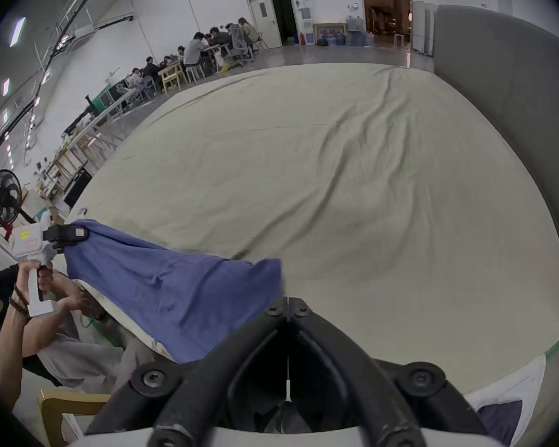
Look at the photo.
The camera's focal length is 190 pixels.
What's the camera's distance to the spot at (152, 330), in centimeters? 25.8
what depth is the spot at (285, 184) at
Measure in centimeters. 38.5
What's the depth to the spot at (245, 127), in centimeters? 55.7
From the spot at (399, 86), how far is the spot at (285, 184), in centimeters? 73.6
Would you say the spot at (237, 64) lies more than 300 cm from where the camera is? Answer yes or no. Yes
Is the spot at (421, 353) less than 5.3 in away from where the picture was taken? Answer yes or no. No
